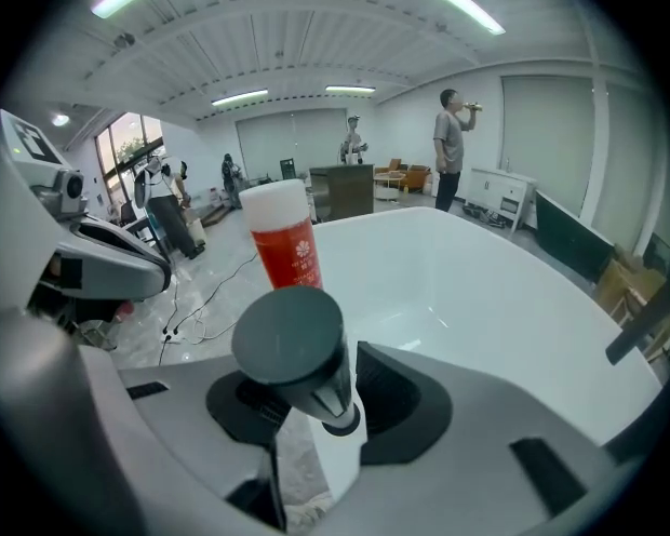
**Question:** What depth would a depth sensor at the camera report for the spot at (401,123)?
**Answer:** The depth of the spot at (401,123) is 10.5 ft.

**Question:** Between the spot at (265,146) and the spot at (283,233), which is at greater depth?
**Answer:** Between the spot at (265,146) and the spot at (283,233), the more distant from the lens is the spot at (265,146).

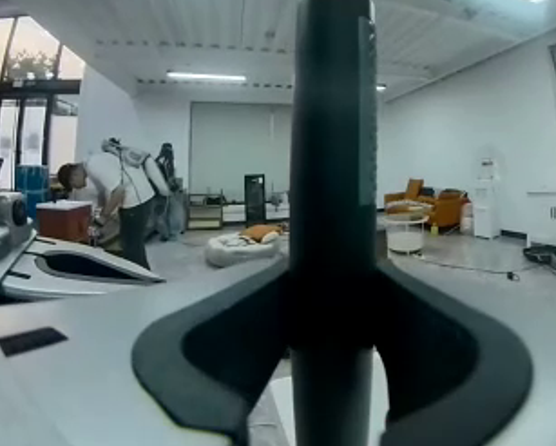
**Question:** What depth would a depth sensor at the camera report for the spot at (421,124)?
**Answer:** The depth of the spot at (421,124) is 14.2 ft.

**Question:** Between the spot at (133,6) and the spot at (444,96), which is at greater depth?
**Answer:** Between the spot at (133,6) and the spot at (444,96), the more distant from the lens is the spot at (444,96).

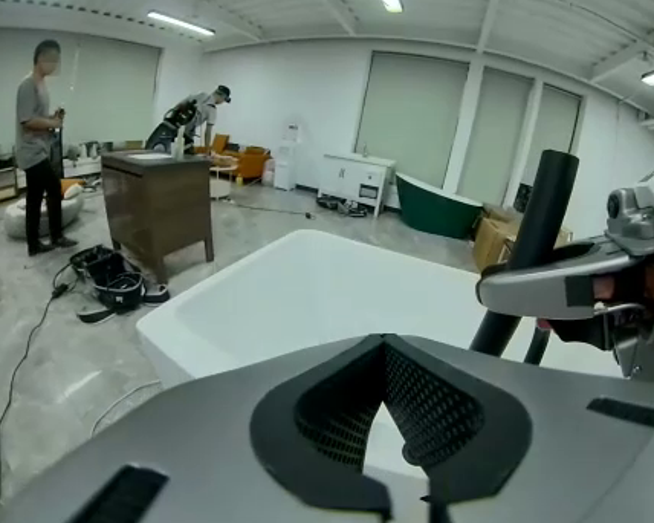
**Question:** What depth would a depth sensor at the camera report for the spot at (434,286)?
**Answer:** The depth of the spot at (434,286) is 2.8 ft.

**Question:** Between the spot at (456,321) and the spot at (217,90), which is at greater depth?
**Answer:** Between the spot at (456,321) and the spot at (217,90), the more distant from the lens is the spot at (217,90).

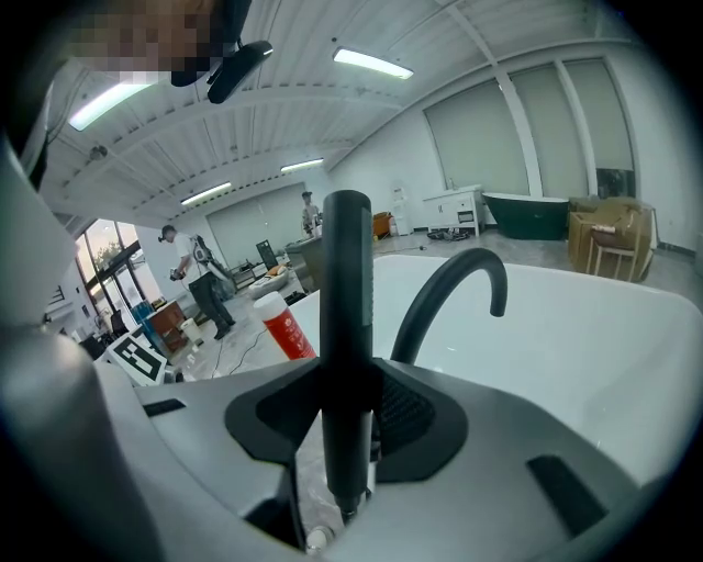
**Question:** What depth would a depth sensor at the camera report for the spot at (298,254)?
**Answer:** The depth of the spot at (298,254) is 5.7 ft.

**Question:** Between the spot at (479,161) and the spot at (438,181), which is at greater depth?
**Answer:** Between the spot at (479,161) and the spot at (438,181), the more distant from the lens is the spot at (438,181).

